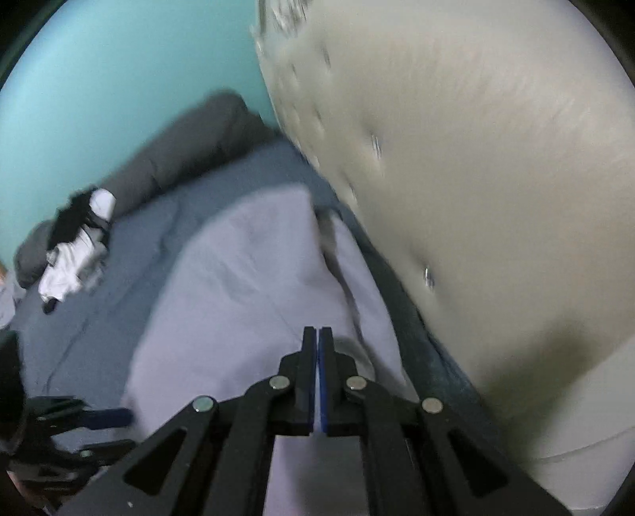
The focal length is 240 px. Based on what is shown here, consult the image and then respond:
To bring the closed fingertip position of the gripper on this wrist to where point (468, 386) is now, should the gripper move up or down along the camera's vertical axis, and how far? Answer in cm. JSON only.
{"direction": "down", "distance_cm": 6.2}

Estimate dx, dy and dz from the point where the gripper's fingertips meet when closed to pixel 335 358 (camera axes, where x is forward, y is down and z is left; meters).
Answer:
(-0.034, -0.003, -0.007)

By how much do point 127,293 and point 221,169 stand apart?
20.23 inches

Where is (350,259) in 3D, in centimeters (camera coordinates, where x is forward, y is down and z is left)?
(17.5, -1.1, -2.5)

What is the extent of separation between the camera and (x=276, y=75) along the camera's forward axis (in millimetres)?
509

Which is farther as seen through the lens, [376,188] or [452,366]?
[376,188]

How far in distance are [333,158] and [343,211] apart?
0.09 meters

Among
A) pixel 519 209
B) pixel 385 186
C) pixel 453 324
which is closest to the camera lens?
pixel 519 209

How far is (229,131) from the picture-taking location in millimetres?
674

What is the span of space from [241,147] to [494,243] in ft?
2.68

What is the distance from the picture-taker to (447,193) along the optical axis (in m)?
0.14

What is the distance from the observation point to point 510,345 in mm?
113

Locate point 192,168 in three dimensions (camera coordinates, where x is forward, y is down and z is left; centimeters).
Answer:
(73.0, -37.1, 43.7)

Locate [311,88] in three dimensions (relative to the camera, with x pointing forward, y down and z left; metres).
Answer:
(0.308, -0.295, 0.007)

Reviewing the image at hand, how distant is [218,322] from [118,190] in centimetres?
99.3

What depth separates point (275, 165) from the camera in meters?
0.61

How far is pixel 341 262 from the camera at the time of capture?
174 mm

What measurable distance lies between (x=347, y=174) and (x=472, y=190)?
240 mm

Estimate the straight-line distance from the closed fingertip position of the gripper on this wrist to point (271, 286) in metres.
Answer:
0.05

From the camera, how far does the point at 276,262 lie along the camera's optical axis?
0.574ft

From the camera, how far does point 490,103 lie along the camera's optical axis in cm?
7.0

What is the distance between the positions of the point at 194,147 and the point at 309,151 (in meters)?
0.46

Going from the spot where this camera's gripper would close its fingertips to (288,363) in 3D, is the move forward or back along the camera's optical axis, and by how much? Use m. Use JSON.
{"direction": "back", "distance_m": 0.036}

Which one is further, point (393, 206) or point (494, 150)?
point (393, 206)

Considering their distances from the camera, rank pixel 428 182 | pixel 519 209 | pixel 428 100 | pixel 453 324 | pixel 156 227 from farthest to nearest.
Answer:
pixel 156 227
pixel 453 324
pixel 428 182
pixel 428 100
pixel 519 209

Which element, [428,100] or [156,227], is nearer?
[428,100]

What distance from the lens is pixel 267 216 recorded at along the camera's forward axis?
0.21 meters
